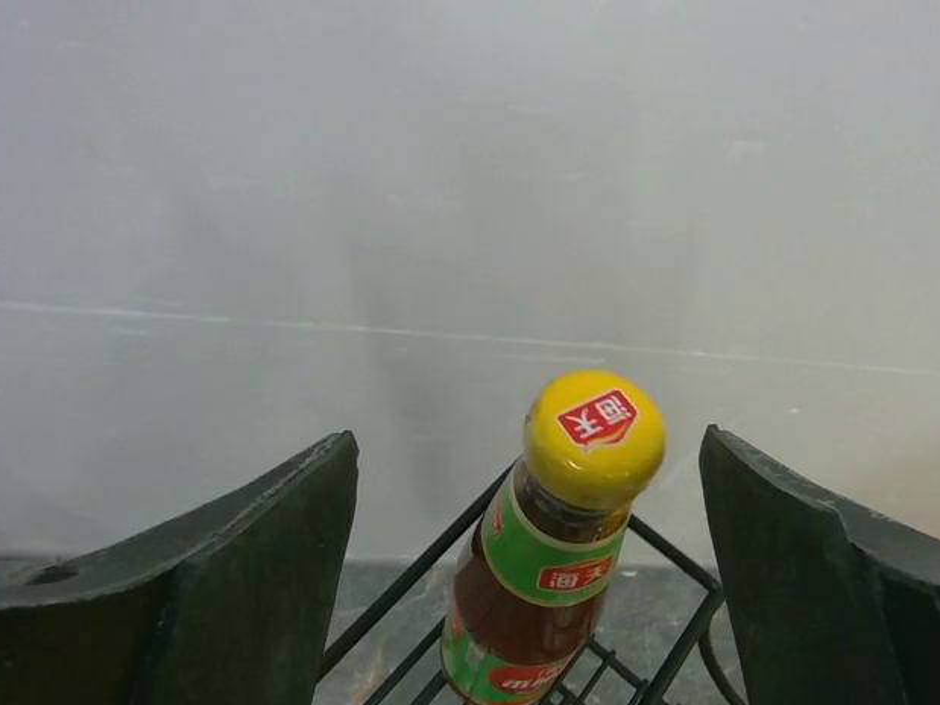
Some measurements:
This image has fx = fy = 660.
Edge to edge, how wide is the yellow cap? Use a full sentence.
Answer:
The yellow cap is approximately 31 mm in width.
